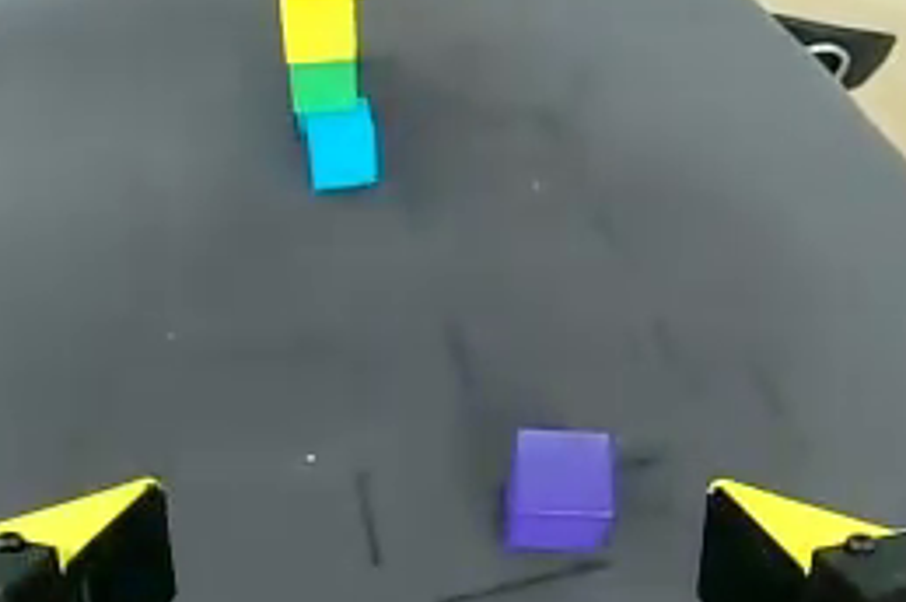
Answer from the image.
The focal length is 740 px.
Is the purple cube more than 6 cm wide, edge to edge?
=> No.
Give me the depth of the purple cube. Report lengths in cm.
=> 20.8
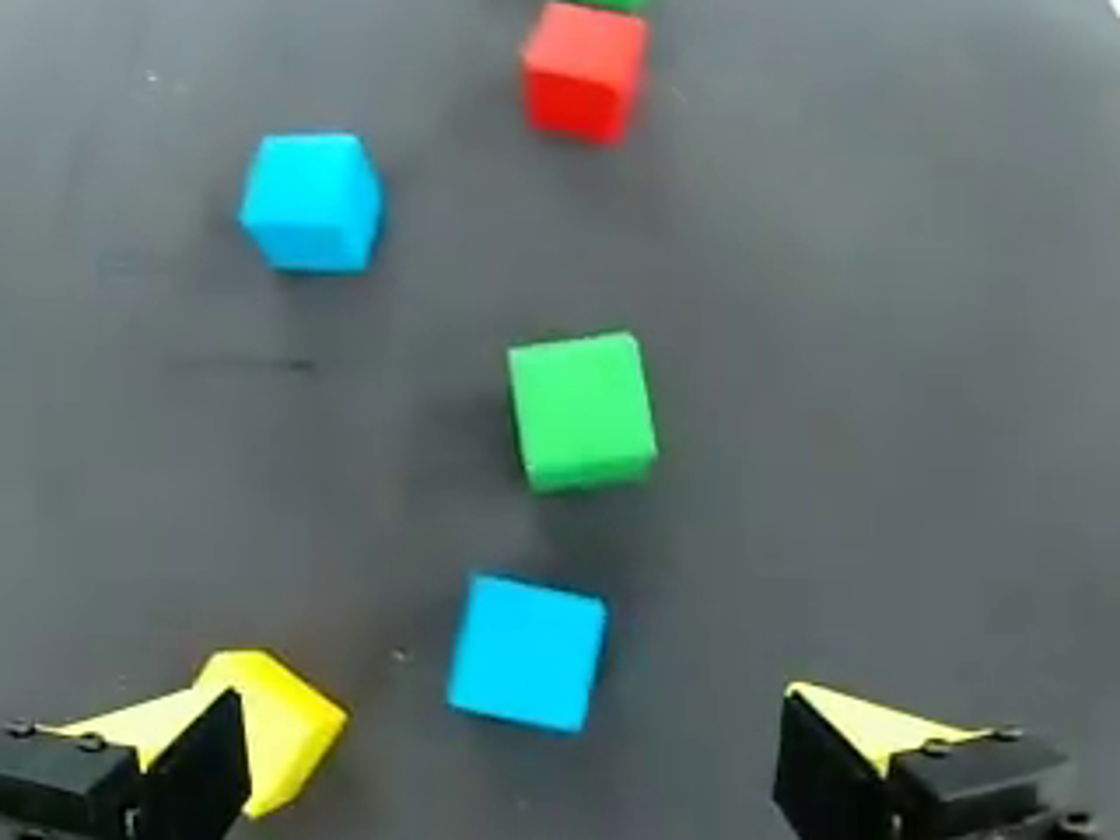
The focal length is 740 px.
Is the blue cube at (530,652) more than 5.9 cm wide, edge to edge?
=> No.
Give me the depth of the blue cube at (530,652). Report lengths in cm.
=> 15.7
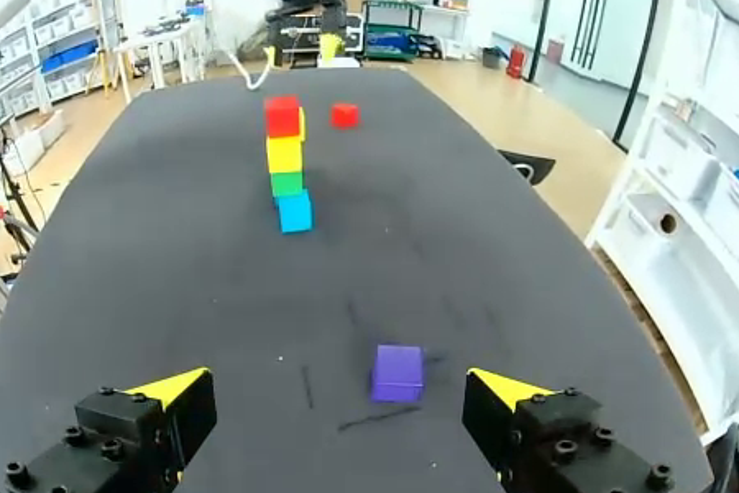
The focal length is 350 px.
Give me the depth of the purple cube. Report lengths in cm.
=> 20.9
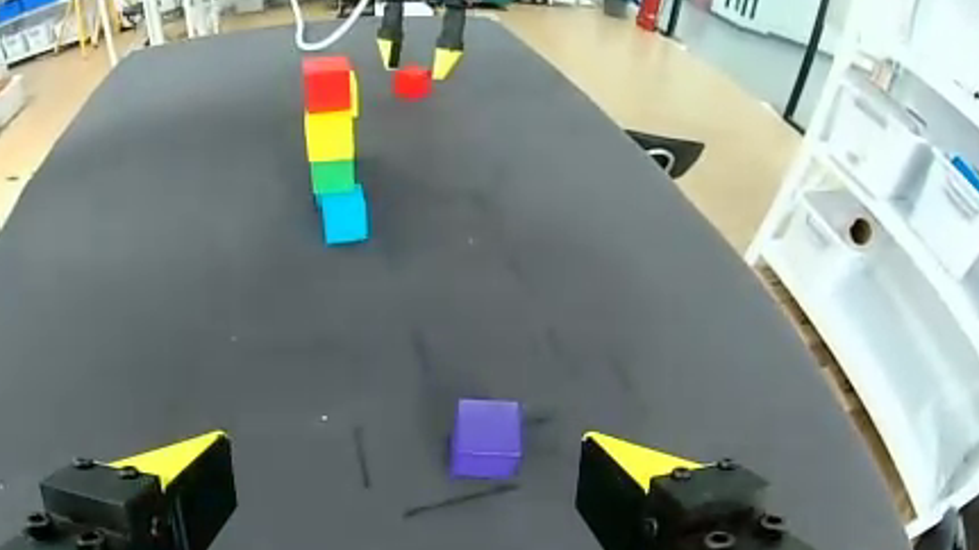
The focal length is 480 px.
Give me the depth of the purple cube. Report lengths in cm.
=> 20.9
